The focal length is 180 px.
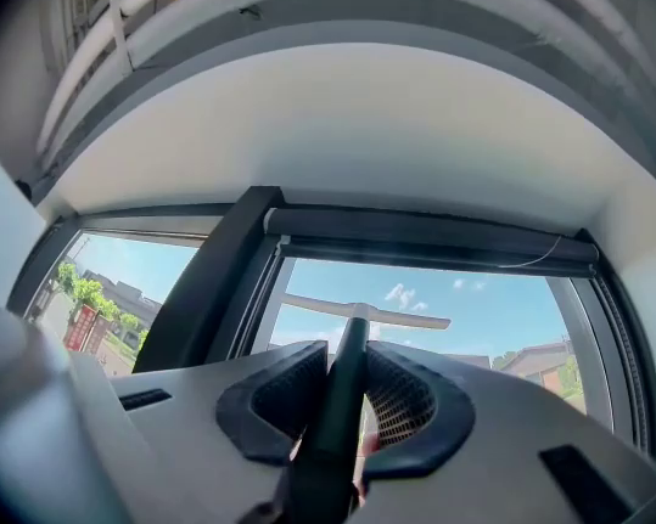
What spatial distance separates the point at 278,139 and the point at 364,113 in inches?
6.32

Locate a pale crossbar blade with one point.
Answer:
(363, 308)

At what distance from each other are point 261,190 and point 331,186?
153 millimetres

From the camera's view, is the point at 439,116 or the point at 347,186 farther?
the point at 347,186

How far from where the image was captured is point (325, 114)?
247 millimetres

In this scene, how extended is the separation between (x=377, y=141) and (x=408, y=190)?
116mm

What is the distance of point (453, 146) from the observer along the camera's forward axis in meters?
0.237

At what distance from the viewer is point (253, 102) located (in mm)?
242

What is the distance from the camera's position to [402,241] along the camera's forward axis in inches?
11.06

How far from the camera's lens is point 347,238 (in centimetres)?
29.6

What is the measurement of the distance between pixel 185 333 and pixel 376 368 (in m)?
0.233

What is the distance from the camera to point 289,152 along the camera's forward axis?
0.312 m

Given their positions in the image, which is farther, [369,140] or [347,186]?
[347,186]

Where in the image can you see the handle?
(337, 399)

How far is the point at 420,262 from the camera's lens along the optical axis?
0.273 meters

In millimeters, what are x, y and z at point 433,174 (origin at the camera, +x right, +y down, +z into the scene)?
(197, -165, 288)

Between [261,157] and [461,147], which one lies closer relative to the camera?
[461,147]

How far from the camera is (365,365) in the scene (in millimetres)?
105

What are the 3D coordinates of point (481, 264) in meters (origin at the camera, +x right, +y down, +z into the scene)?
(0.261, 0.008, 0.253)
